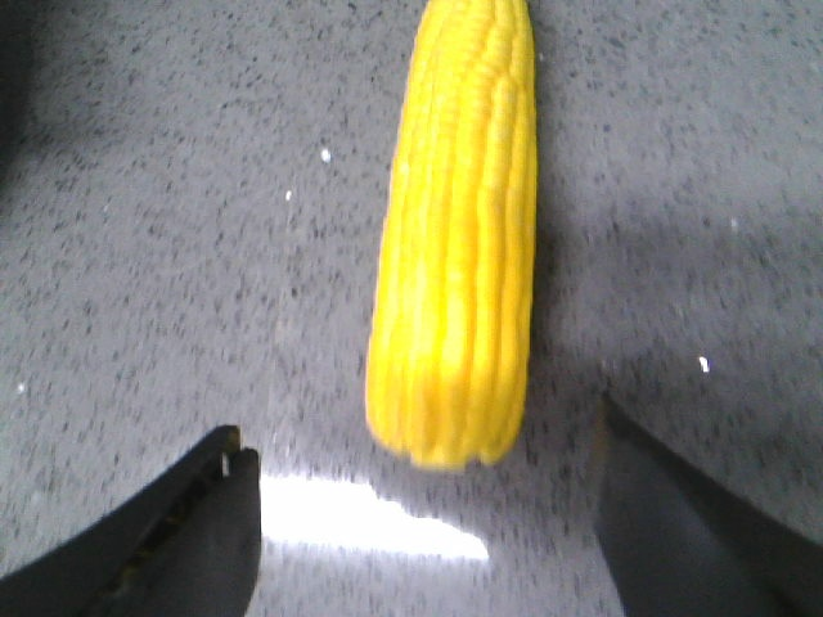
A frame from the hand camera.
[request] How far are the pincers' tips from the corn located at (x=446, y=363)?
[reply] The gap is 7.2 centimetres.
